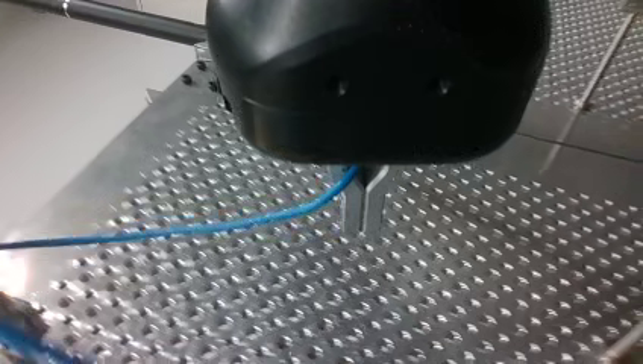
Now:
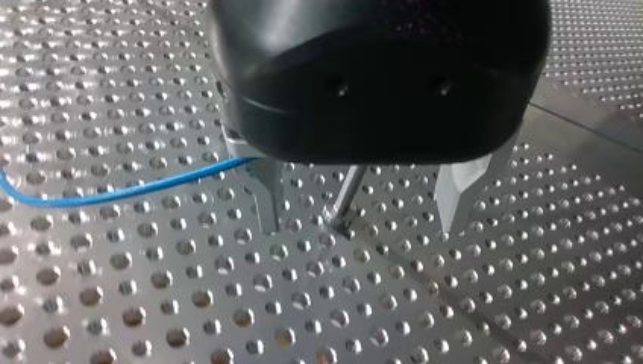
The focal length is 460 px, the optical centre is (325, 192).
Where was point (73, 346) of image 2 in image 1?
out of view
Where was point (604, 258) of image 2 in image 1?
out of view
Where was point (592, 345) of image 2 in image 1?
out of view
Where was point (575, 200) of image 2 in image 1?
out of view
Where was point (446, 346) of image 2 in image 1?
out of view
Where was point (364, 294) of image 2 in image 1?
out of view
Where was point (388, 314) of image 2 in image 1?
out of view
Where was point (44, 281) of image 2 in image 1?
out of view
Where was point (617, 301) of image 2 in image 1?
out of view
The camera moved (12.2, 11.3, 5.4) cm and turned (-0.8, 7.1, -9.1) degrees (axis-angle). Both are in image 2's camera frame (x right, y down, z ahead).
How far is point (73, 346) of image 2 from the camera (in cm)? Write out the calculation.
In image 1: out of view, so can't triangulate
Depth ≈ 18.0 cm
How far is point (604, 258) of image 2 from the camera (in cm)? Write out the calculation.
In image 1: out of view, so can't triangulate
Depth ≈ 29.4 cm
